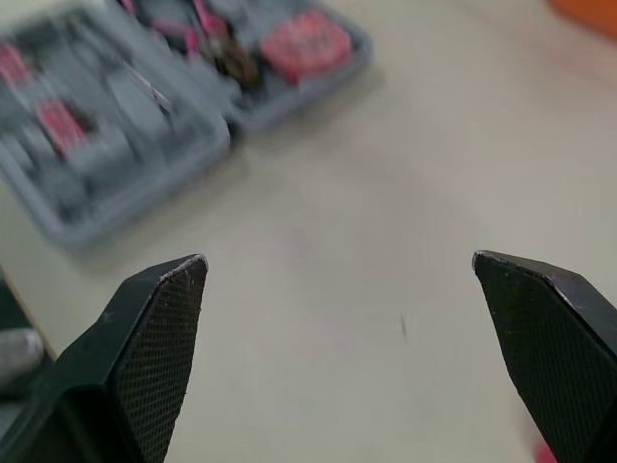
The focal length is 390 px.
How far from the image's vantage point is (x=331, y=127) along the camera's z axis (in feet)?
0.822

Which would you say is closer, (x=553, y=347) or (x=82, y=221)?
(x=553, y=347)

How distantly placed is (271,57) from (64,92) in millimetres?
141

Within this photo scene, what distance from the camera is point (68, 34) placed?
0.965 ft

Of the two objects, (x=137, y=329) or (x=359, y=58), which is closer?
(x=137, y=329)

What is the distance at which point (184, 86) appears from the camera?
0.827 ft

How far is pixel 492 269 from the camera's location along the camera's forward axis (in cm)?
9.2

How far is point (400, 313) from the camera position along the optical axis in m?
0.186

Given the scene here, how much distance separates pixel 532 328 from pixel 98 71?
30.3 centimetres

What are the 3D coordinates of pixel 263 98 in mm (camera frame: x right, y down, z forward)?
(-29, -86, 255)

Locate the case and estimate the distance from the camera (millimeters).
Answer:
(136,103), 250 millimeters

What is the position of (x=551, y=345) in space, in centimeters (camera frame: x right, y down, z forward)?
(4.3, 2.0, 6.9)

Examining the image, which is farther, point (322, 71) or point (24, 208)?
point (322, 71)

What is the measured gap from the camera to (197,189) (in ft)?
0.754

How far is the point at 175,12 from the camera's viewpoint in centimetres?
30.1

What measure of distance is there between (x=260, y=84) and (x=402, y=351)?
189mm

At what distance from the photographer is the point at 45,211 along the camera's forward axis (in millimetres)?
211

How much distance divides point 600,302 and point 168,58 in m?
0.281
